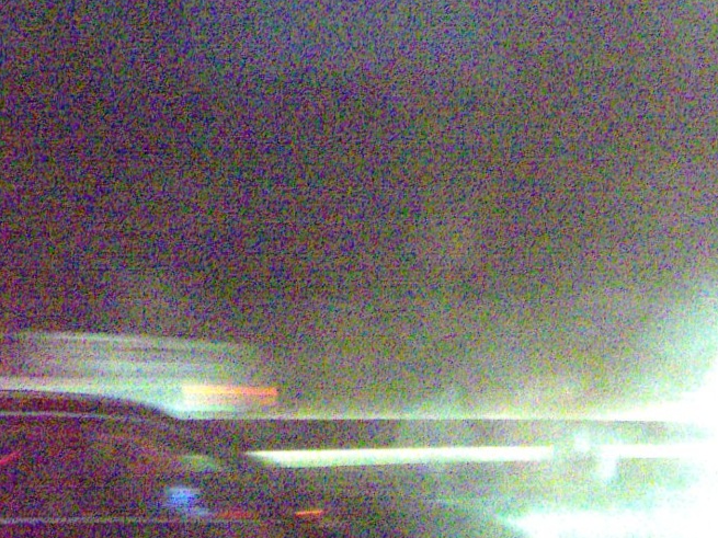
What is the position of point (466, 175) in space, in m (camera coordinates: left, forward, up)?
(-3.63, 36.80, 2.94)

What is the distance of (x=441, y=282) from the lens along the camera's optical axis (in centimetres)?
3200

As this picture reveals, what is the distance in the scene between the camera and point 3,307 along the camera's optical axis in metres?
26.0

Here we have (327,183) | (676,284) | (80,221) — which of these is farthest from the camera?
(676,284)

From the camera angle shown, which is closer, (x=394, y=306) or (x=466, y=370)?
(x=466, y=370)

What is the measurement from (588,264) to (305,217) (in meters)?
10.8

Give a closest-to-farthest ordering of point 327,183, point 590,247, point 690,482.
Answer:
point 690,482, point 327,183, point 590,247

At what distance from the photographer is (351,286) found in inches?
1301

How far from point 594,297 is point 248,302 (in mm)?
12167

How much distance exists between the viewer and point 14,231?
2741cm

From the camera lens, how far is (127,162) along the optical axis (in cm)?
4183

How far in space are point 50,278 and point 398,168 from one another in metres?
13.5

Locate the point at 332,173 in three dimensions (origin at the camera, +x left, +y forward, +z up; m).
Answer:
(0.71, 30.27, 2.50)

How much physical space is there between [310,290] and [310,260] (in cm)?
85

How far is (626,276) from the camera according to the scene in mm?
39271

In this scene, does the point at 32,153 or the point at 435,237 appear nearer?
the point at 32,153

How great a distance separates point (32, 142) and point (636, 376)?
19.2 meters

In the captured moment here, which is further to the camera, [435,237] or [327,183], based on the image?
[435,237]

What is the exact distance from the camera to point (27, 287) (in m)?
28.3

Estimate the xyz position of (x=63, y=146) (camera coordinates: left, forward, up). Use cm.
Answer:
(803, 2970, 315)

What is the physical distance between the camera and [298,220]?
30290 millimetres

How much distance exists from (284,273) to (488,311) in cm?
619

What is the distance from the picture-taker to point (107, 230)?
27.2 metres
